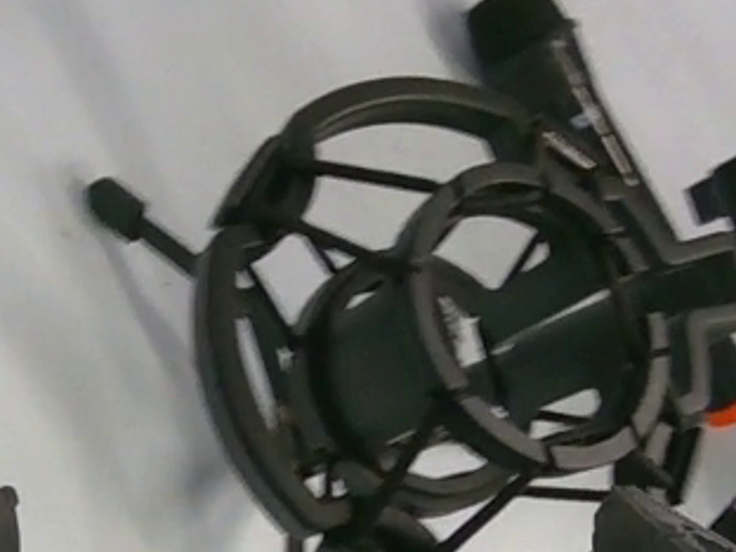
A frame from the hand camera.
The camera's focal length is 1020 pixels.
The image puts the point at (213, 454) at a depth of 34 cm.
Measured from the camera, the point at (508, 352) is 20 cm away.
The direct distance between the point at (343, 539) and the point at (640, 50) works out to 53 cm.
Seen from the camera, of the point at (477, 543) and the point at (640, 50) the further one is the point at (640, 50).
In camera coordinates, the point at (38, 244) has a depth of 33 cm.
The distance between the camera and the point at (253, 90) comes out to 41 cm.
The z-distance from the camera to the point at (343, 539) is 15 cm.
